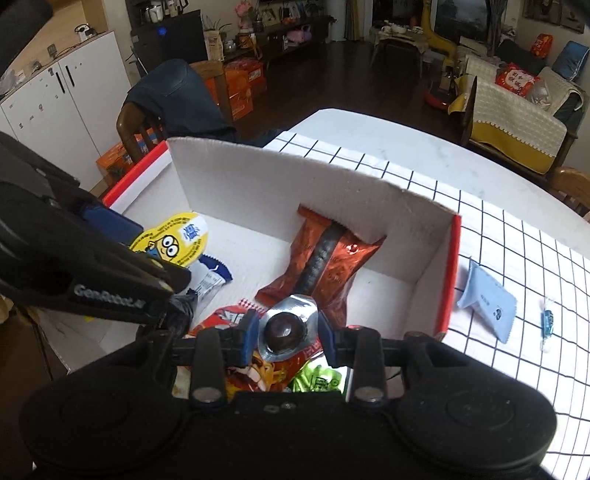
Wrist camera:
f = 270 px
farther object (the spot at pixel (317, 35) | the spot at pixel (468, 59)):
The spot at pixel (317, 35)
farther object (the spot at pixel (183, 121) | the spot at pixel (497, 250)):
The spot at pixel (183, 121)
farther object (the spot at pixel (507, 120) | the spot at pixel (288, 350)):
The spot at pixel (507, 120)
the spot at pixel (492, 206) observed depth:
31.6 cm
